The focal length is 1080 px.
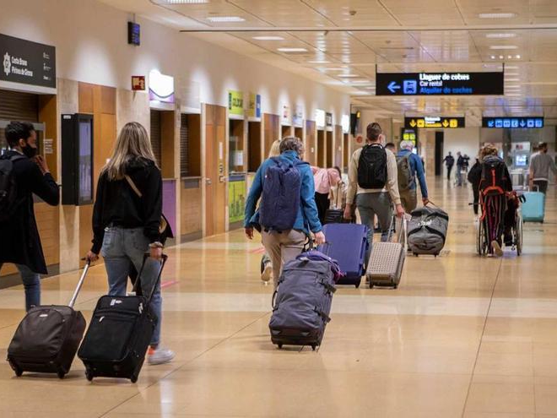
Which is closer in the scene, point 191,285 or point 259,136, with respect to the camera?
point 191,285

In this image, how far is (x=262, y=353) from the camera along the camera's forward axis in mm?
7426

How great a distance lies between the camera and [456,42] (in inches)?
737

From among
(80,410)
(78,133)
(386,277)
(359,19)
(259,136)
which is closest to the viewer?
(80,410)

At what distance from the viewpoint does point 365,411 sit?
569 cm

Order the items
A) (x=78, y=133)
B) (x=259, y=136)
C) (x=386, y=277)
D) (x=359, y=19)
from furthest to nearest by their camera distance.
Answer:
(x=259, y=136)
(x=359, y=19)
(x=78, y=133)
(x=386, y=277)

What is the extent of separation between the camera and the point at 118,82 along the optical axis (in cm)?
1502

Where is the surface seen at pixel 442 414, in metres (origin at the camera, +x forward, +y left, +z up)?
(5.63, -0.85, -1.06)

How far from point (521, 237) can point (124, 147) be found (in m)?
9.33

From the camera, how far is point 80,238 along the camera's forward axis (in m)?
13.7

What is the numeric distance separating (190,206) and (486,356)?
1166 cm

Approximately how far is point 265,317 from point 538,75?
1976cm

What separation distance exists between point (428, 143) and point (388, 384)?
227 ft

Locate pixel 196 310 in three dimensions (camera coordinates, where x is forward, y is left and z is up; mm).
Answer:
(9584, 732, -902)

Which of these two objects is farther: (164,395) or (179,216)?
(179,216)

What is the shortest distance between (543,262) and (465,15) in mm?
3816

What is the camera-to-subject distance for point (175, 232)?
57.5ft

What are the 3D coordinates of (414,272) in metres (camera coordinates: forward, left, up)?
(12.70, -1.60, -0.74)

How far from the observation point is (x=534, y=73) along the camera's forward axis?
26.7 meters

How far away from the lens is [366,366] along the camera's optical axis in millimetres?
6942

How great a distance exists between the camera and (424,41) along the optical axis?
1863 cm

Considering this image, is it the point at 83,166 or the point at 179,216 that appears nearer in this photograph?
the point at 83,166

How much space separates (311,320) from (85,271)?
170 cm
